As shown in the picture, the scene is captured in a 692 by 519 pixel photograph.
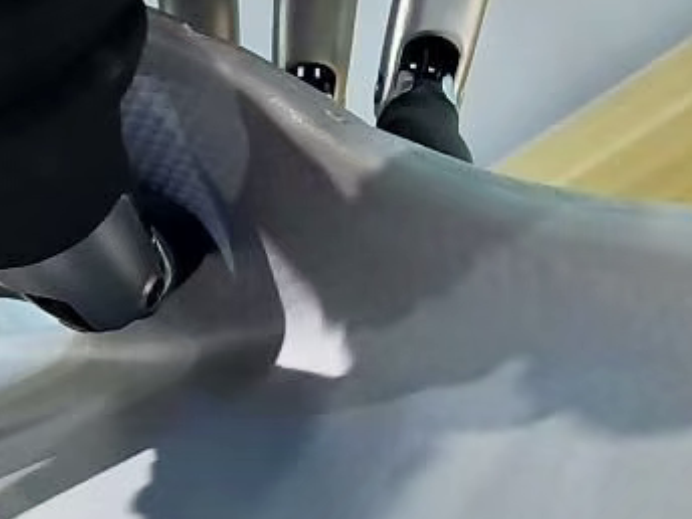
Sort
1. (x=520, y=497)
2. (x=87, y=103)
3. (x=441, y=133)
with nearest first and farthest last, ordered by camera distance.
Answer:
(x=87, y=103) < (x=520, y=497) < (x=441, y=133)

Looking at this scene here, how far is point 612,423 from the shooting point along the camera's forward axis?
0.098m

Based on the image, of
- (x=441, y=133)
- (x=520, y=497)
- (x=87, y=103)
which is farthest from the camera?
(x=441, y=133)

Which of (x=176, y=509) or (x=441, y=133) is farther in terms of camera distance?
(x=441, y=133)

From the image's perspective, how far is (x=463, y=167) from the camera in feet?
0.353

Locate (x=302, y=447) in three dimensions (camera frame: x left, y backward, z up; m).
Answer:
(0.007, -0.100, -0.029)

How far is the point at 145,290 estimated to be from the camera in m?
0.103

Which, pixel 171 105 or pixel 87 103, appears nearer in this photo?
pixel 87 103

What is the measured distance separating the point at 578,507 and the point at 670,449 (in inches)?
0.65

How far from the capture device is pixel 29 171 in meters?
0.066

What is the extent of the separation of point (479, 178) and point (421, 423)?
0.132 feet

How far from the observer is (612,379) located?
10.2 centimetres

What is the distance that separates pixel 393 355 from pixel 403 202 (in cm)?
2.5

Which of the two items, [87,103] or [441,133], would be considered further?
[441,133]

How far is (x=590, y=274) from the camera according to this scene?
0.105 m

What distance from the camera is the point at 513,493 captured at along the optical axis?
0.092 metres

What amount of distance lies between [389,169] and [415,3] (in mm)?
44

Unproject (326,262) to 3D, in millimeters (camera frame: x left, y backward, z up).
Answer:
(3, -108, 0)

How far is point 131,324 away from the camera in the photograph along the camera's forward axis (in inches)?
4.65

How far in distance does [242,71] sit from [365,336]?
4.8 cm

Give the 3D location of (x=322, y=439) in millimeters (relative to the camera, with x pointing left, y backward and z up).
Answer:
(4, -100, -28)

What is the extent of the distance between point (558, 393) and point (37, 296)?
0.079m

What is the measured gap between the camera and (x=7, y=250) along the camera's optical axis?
0.077m
